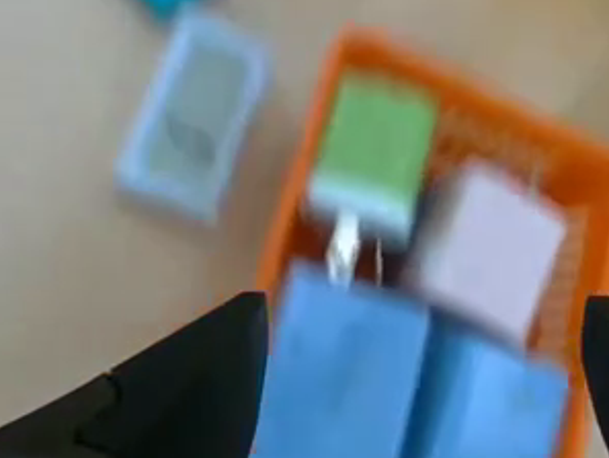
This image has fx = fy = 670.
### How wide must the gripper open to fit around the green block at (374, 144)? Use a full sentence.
The green block at (374, 144) is approximately 3.1 centimetres in width.

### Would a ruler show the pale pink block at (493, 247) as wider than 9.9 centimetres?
No.

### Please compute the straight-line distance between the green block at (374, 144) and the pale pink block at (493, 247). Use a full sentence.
The estimated distance from the pale pink block at (493, 247) to the green block at (374, 144) is 5.2 centimetres.

